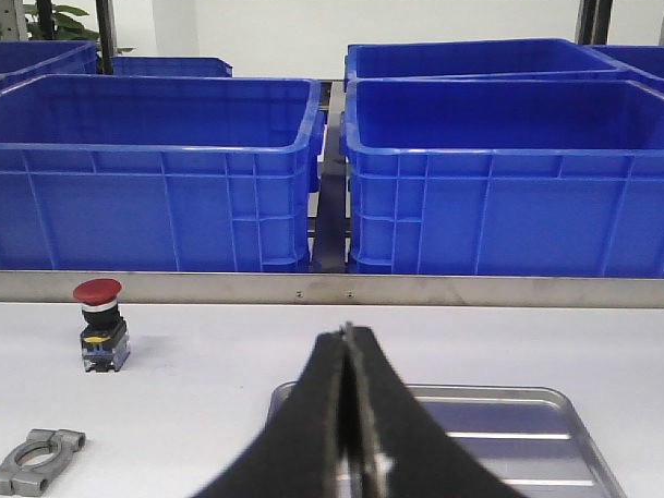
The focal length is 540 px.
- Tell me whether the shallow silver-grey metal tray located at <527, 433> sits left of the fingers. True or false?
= False.
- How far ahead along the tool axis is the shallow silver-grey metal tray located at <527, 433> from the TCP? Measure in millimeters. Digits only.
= 221
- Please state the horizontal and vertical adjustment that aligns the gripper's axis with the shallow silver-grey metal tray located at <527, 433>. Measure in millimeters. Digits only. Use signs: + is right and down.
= 136, 212
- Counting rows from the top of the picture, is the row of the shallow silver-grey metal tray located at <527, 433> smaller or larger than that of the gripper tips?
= Larger.
